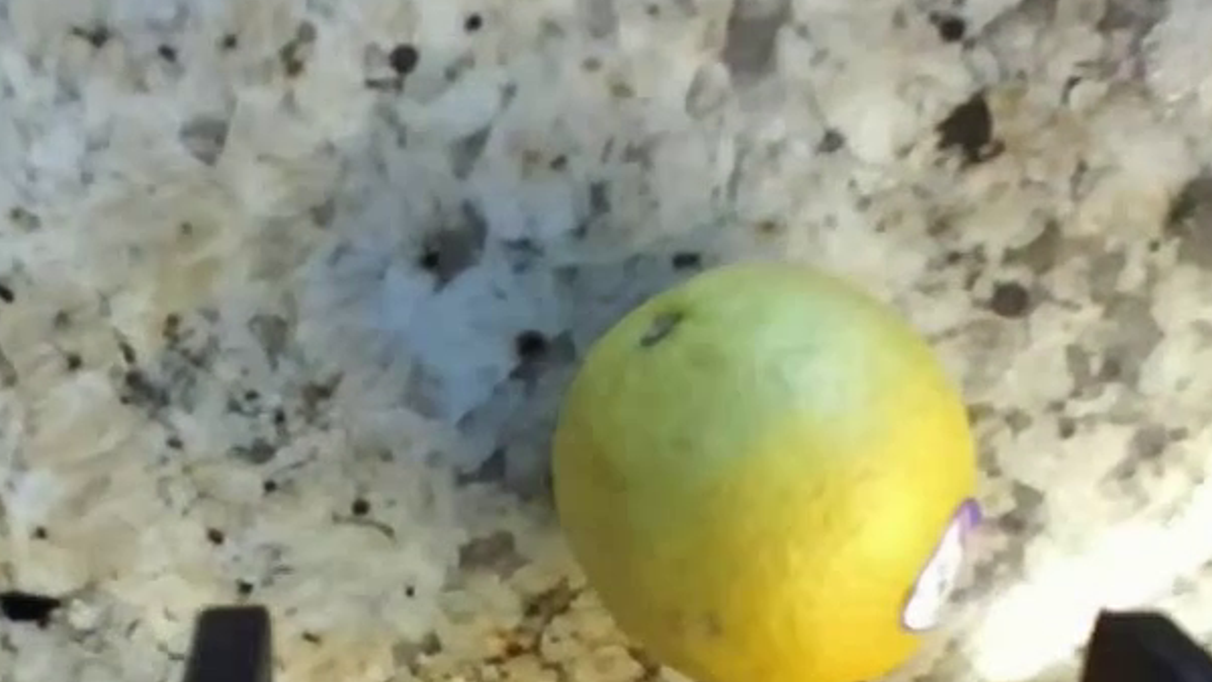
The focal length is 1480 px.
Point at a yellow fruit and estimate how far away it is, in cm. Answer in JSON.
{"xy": [767, 510], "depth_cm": 18.4}
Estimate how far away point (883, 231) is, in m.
0.23
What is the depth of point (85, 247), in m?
0.22
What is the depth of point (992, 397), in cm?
23.7
